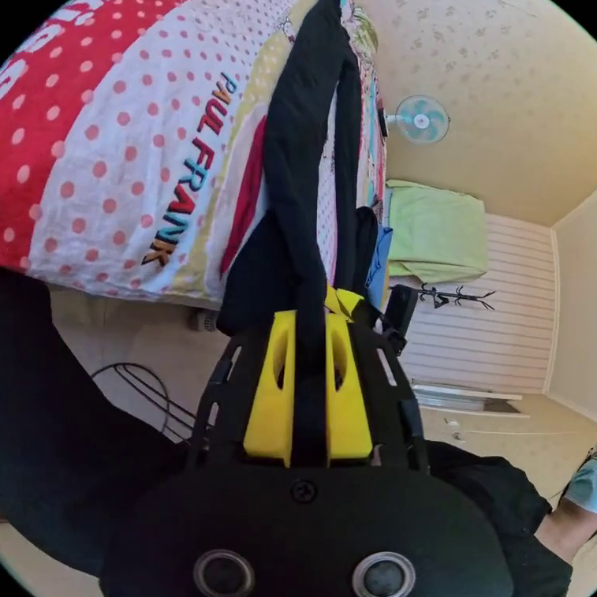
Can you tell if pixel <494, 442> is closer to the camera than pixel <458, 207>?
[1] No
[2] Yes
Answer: [2] Yes
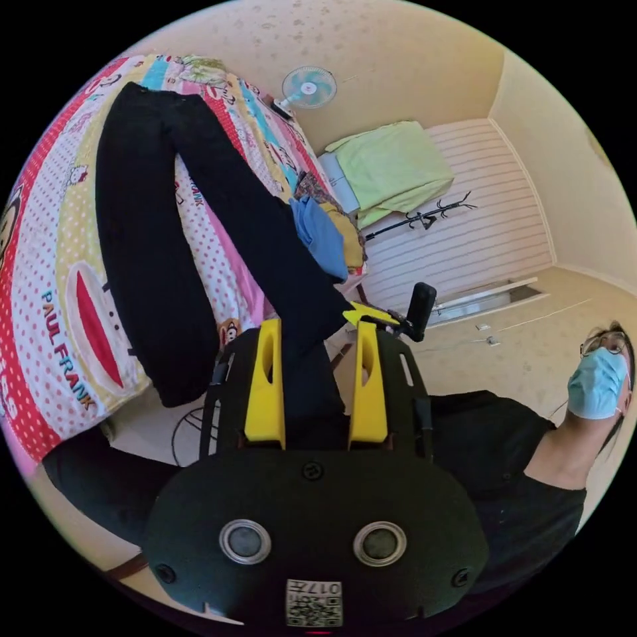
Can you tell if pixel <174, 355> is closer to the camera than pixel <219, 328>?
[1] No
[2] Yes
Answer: [2] Yes
